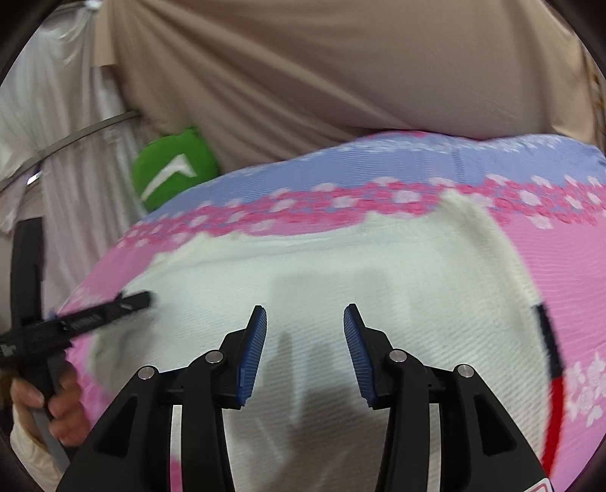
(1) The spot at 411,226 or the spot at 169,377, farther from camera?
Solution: The spot at 411,226.
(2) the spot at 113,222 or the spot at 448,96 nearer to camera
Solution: The spot at 448,96.
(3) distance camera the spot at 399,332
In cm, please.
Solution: 12.0cm.
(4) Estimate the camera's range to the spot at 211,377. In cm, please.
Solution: 6.6cm.
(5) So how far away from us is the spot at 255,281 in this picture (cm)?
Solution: 19.0cm.
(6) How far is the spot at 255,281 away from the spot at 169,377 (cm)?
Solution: 12.5cm.
